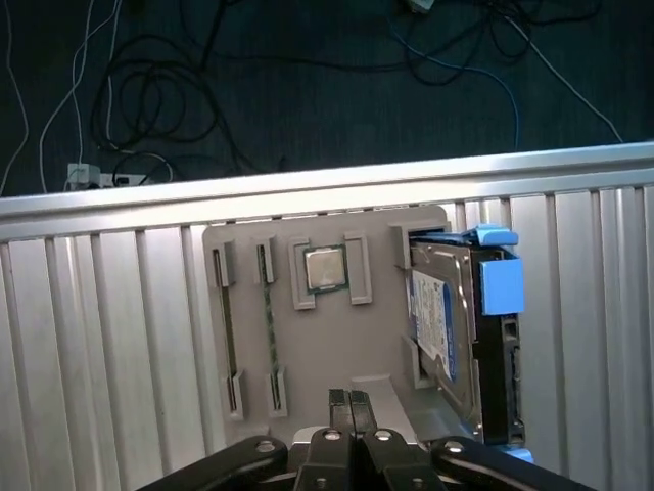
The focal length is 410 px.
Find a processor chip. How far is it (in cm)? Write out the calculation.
Location: (325, 267)
Endpoints: (323, 249), (326, 288)
Span in pixels = √((326 - 323)² + (288 - 249)²) = 39 px
Physical span ≈ 3.3 cm
Depth = focal length · physical span / span in pixels = 410 · 3.3 / 39 = 34.7 cm
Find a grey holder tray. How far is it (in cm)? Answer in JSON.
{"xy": [307, 358], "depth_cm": 34.9}
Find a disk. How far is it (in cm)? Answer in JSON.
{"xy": [440, 324], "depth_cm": 25.1}
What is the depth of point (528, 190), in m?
0.35
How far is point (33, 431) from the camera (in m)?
0.36
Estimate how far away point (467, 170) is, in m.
0.35
